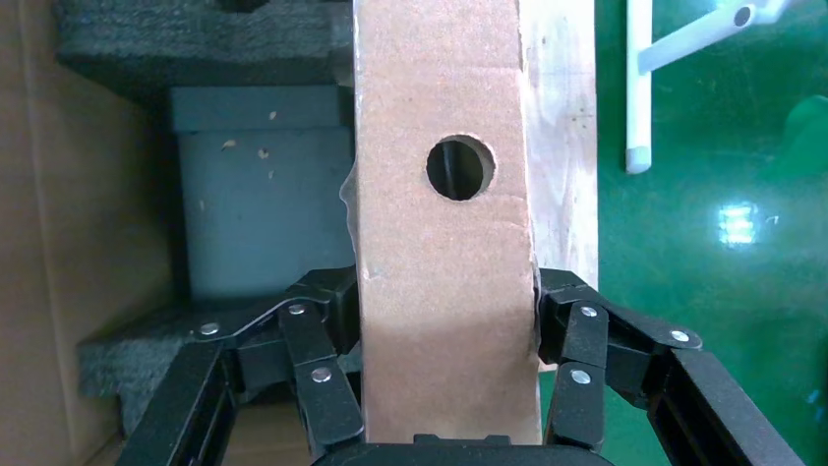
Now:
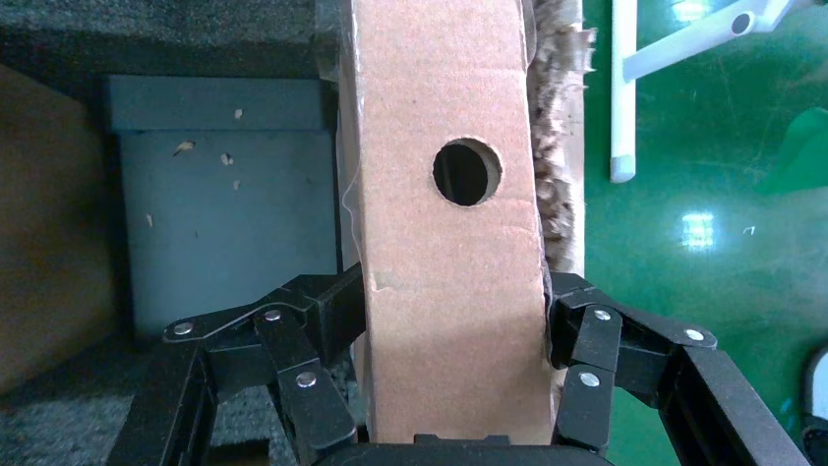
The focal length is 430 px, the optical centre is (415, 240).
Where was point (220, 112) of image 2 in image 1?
[258, 114]
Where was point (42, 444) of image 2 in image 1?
[130, 372]
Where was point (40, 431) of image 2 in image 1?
[128, 361]
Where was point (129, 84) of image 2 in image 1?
[187, 94]
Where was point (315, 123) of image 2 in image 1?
[337, 122]
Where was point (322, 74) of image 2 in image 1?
[339, 80]
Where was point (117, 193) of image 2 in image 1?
[177, 183]
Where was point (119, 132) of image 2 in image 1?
[178, 133]
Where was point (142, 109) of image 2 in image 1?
[196, 114]
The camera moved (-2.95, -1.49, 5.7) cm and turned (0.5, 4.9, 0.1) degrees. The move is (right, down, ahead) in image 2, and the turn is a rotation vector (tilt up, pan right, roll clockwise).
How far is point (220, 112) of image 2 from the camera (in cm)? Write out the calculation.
Same point in image 1: (258, 114)
Lens distortion: small
Without the rotation = (258, 114) rotated by (-0.5, -4.9, -0.1) degrees = (215, 114)
Parallax in x = 215 − 220 = -5 px, too small to triangulate
Depth by eye ≈ 34.8 cm
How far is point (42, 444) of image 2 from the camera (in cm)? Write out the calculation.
Same point in image 1: (130, 372)
Lens distortion: small
Without the rotation = (130, 372) rotated by (-0.5, -4.9, -0.1) degrees = (73, 385)
Parallax in y = 385 − 444 = -59 px
Pixels from centre = 385 − 240 = 145 px
Depth = (focal length × move down − pixels from centre × move ahead) / parallax = (430 × (-1.49) − 145 × 5.7) / (-59) = (-640.7 − 826.5) / (-59) = -1467.2 / (-59) = 24.9 cm
